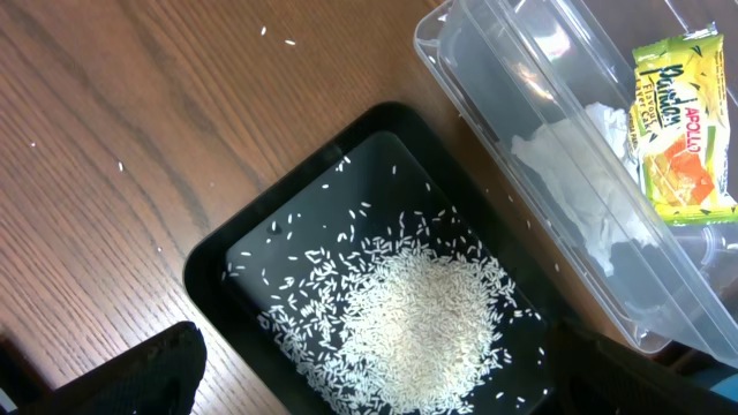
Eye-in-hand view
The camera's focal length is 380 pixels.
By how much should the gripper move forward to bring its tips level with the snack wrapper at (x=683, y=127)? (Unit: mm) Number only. 185
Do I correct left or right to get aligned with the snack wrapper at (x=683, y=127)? right
